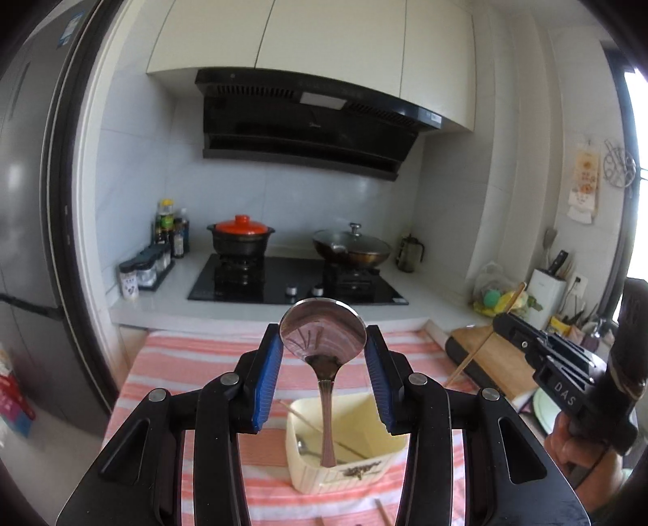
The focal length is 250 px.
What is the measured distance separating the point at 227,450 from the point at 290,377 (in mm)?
538

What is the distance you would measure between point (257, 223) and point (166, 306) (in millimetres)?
434

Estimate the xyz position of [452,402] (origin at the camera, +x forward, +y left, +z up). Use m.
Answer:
(0.066, -0.043, -0.045)

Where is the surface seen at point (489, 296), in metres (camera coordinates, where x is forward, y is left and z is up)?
(0.795, -0.639, -0.108)

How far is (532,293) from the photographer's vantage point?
725 millimetres

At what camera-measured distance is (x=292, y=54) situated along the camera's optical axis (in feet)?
1.869

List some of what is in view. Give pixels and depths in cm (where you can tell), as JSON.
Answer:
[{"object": "pink striped cloth", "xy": [195, 364], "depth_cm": 50.6}, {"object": "cream utensil box", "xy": [344, 471], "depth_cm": 25.0}, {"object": "fridge", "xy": [28, 243]}, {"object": "metal spoon", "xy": [324, 336], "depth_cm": 10.7}]

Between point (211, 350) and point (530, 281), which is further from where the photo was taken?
point (530, 281)

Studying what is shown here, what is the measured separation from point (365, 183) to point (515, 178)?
2.376ft

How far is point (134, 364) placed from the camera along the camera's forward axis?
0.443 metres

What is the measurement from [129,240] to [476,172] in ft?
4.331

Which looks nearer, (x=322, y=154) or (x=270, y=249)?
(x=322, y=154)

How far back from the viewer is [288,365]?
1.897ft

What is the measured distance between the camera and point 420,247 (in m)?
1.170

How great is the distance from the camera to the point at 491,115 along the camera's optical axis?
68.7 cm

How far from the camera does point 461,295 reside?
0.913m

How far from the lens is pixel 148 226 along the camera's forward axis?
81.2 cm
